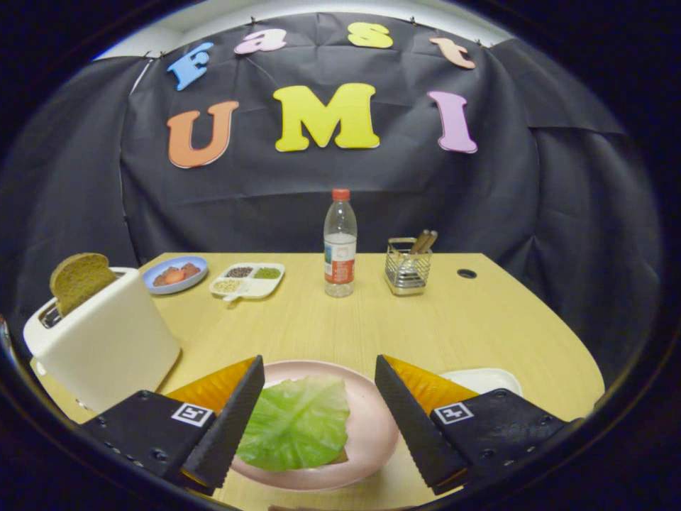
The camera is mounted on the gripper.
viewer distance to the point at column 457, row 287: 49.3 centimetres
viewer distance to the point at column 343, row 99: 62.0 centimetres
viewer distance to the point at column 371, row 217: 78.2 centimetres
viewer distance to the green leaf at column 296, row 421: 17.2 centimetres
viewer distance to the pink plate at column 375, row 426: 17.2 centimetres
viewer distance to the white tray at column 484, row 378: 22.0 centimetres
